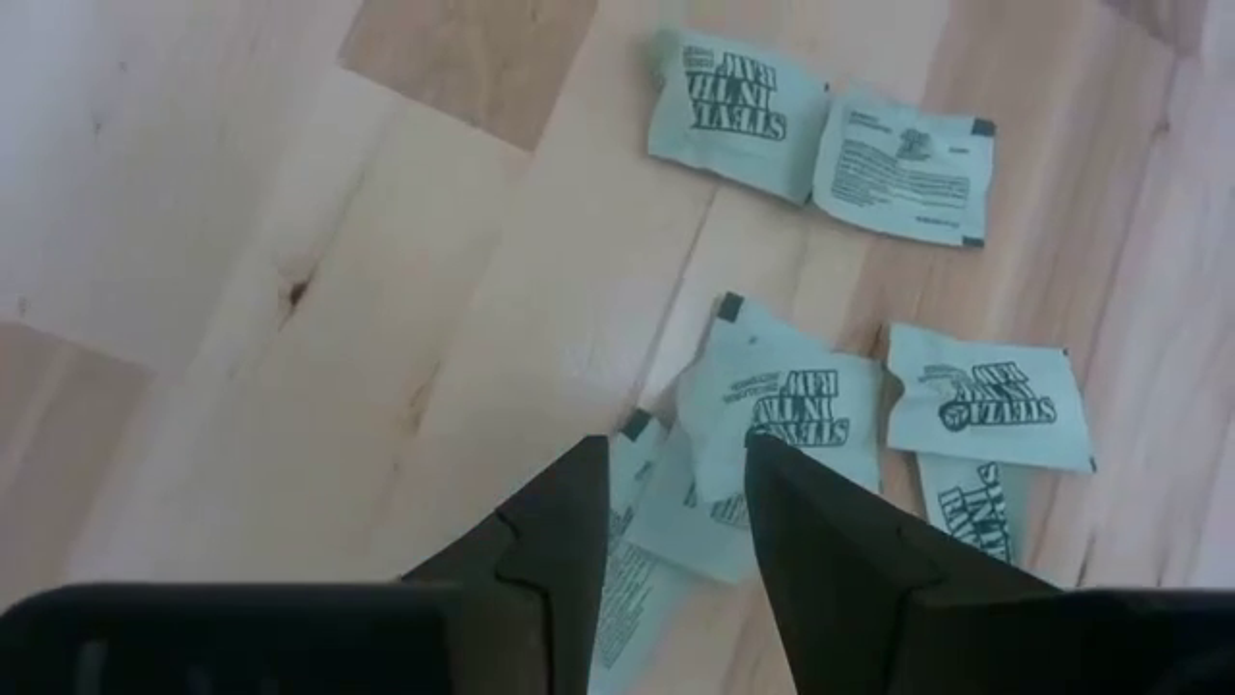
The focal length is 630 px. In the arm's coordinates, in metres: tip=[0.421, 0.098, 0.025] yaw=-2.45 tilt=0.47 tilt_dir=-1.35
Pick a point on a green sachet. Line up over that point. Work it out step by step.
Green sachet: pixel (740, 114)
Going straight down, the gripper lands at: (630, 441)
Gap right in the image ≈ 0.027 m
Gap up in the image ≈ 0.078 m
Image right, in the arm's axes = (cos(yaw), sin(yaw)) = (cos(-2.45), sin(-2.45)) = (-0.770, -0.638)
Image up, in the arm's axes = (-sin(yaw), cos(yaw)) = (0.638, -0.770)
Move = gap right * image right + gap up * image up = 0.027 * (-0.770, -0.638) + 0.078 * (0.638, -0.770) = (0.029, -0.077) m
Goal = tip + move = (0.421, 0.098) + (0.029, -0.077) = (0.450, 0.021) m
Distance to move = sqrt(0.029^2 + (-0.077)^2) = 0.082 m
Lined up before moving (within 0.02 m)? 0.082 >= 0.02, so no
